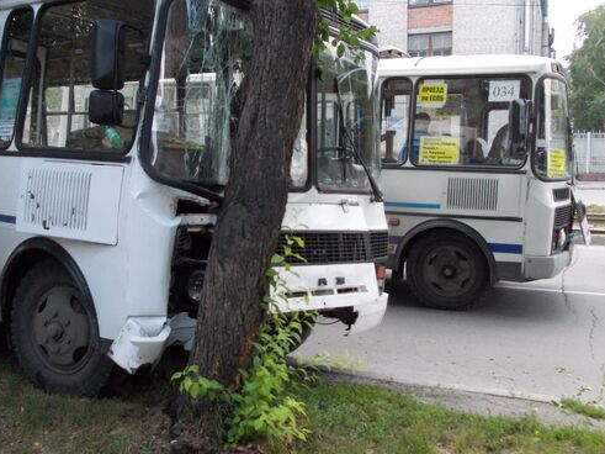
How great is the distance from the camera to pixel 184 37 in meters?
4.11

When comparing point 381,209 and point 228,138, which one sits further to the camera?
point 381,209

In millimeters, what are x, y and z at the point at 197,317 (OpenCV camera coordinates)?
(-565, 488, 3764)

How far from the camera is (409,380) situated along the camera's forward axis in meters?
5.49

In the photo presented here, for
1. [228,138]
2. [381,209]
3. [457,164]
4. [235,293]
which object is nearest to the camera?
[235,293]

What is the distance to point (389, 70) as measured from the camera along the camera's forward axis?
8.44m

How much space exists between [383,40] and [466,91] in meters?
23.2

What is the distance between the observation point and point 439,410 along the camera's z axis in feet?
14.6

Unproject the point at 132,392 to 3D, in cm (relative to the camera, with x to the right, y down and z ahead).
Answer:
(-111, 109, 455)

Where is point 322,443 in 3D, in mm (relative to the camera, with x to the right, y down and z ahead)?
(107, 1187, 3867)

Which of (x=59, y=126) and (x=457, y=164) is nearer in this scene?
(x=59, y=126)

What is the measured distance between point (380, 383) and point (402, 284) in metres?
4.61

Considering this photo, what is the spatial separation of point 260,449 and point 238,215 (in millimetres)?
1207

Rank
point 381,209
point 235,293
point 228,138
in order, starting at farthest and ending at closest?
point 381,209 → point 228,138 → point 235,293

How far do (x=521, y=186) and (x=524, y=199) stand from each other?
0.13m

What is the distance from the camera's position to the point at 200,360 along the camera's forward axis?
368 centimetres

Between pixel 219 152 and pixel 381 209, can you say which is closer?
pixel 219 152

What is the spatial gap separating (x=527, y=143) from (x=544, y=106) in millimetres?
447

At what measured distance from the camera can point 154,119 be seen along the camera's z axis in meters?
3.98

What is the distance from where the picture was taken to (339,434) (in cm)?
401

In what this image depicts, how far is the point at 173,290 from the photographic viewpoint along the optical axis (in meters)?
4.14

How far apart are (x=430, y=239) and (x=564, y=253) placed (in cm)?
147

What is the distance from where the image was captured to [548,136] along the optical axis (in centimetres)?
772
